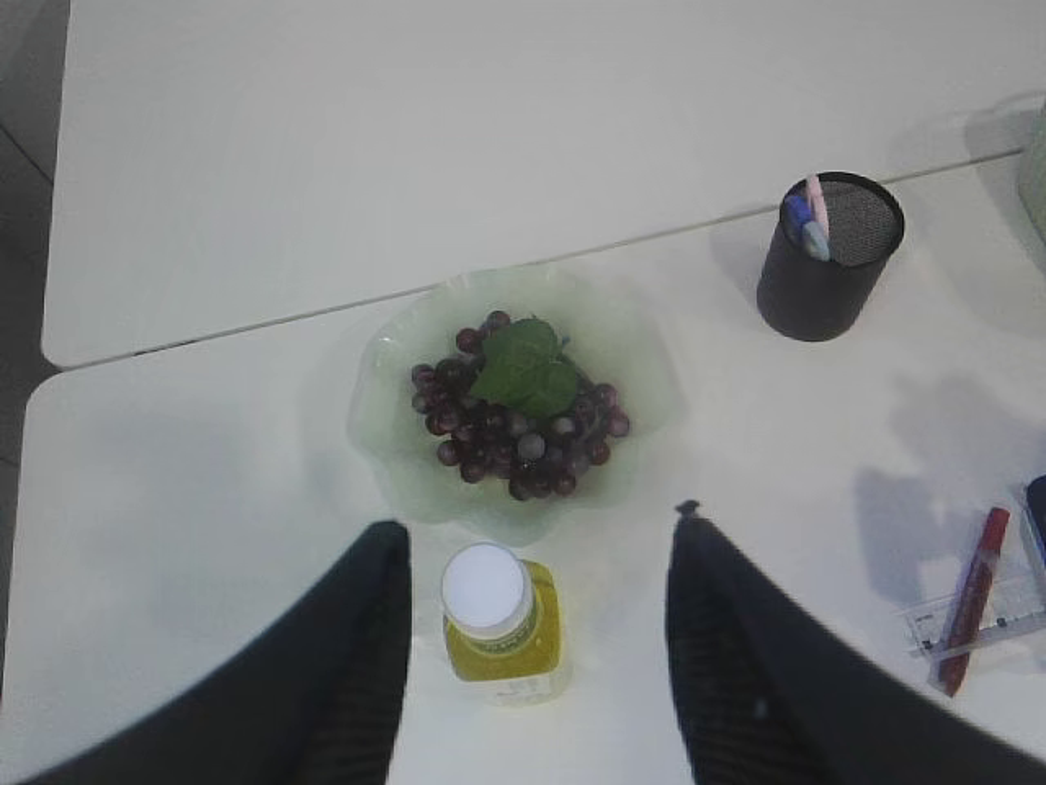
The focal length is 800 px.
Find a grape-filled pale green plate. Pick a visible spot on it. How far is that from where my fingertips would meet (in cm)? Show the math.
Where the fingertips would meet: pixel (539, 578), depth ≈ 12.0 cm
Grape-filled pale green plate: pixel (615, 342), depth ≈ 59.9 cm
Ahead = object depth - fingertip depth = 59.9 - 12.0 = 47.9 cm
Right of the fingertips ≈ 6.6 cm
Down from the fingertips ≈ -5.0 cm
Total distance = √(ahead² + right² + down²) = √(47.9² + 6.6² + (-5.0)²) = 48.6 cm
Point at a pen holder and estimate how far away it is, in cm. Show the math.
Position in the image: (811, 298)
Edges: (778, 331), (866, 178)
Size in pixels = √((866 - 778)² + (331 - 178)²) = 177 px
Real size ≈ 12.7 cm
Distance from the camera = focal length · real size / size in pixels = 800 · 12.7 / 177 = 57.4 cm
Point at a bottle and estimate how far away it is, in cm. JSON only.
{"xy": [502, 628], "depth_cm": 35.5}
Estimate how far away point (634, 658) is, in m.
0.528
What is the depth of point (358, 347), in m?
0.659
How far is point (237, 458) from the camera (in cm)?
62.1
